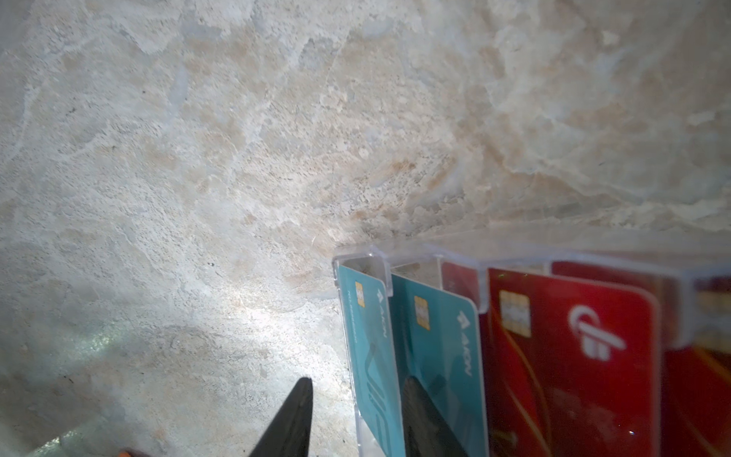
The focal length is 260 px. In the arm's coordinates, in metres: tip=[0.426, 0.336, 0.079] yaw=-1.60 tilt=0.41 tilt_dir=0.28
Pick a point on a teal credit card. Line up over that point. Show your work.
Teal credit card: at (435, 316)
Where the gripper would land: (359, 349)
Gap right in the image ≈ 0.029 m
Gap up in the image ≈ 0.028 m
Image right, in the arm's axes = (cos(yaw), sin(yaw)) = (cos(-1.60), sin(-1.60)) = (-0.029, -1.000)
Image up, in the arm's axes = (-sin(yaw), cos(yaw)) = (1.000, -0.029)
Move = gap right × image right + gap up × image up = 0.029 × (-0.029, -1.000) + 0.028 × (1.000, -0.029) = (0.027, -0.030) m
New position = tip + move = (0.426, 0.336) + (0.027, -0.030) = (0.453, 0.306) m
Length of the move = √(0.027² + (-0.030)²) = 0.040 m
Already lined up (within 0.02 m)? 0.040 ≥ 0.02, so no
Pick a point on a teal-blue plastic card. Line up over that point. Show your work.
Teal-blue plastic card: at (366, 310)
Where the gripper would land: (359, 349)
Gap right in the image ≈ 0.004 m
Gap up in the image ≈ 0.021 m
Image right, in the arm's axes = (cos(yaw), sin(yaw)) = (cos(-1.60), sin(-1.60)) = (-0.029, -1.000)
Image up, in the arm's axes = (-sin(yaw), cos(yaw)) = (1.000, -0.029)
Move = gap right × image right + gap up × image up = 0.004 × (-0.029, -1.000) + 0.021 × (1.000, -0.029) = (0.021, -0.005) m
New position = tip + move = (0.426, 0.336) + (0.021, -0.005) = (0.447, 0.331) m
Length of the move = √(0.021² + (-0.005)²) = 0.022 m
Already lined up (within 0.02 m)? 0.022 ≥ 0.02, so no
